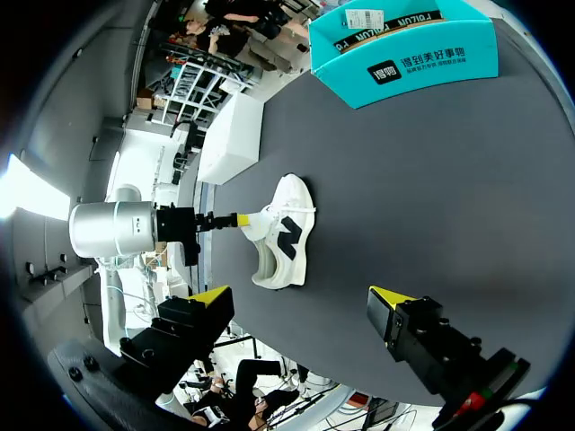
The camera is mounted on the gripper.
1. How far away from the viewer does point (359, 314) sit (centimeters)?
34.9 centimeters or so.
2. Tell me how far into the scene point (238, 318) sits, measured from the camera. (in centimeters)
Close to 71.6 centimeters.
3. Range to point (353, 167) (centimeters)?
Around 39.3 centimeters.
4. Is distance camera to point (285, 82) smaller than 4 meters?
yes
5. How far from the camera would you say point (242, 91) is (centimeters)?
Roughly 300.7 centimeters from the viewpoint.
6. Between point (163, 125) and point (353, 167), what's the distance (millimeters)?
My estimate is 5502 millimeters.
